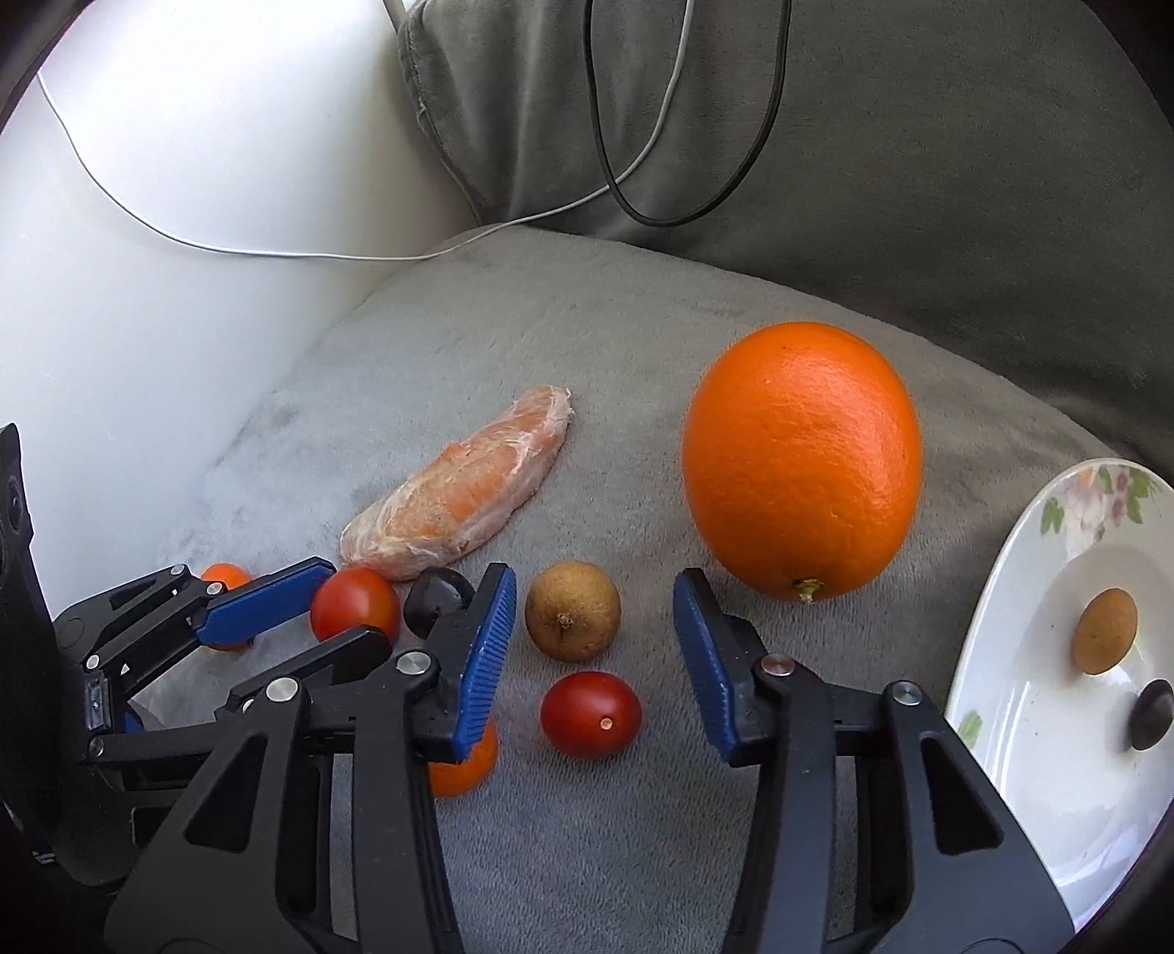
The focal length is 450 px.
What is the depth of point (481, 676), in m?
0.080
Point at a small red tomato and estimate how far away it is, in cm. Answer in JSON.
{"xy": [593, 713], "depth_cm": 9.4}
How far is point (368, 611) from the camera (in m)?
0.126
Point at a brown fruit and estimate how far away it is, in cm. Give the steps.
Location: (572, 601)
Opposite edges: (524, 610), (620, 610)
Apparent size = 620 - 524 = 96 px
True size ≈ 2.5 cm
Depth = focal length * true size / apparent size = 450 * 2.5 / 96 = 11.7 cm
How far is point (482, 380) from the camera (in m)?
0.197
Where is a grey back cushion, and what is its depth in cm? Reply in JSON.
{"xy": [935, 223], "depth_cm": 12.7}
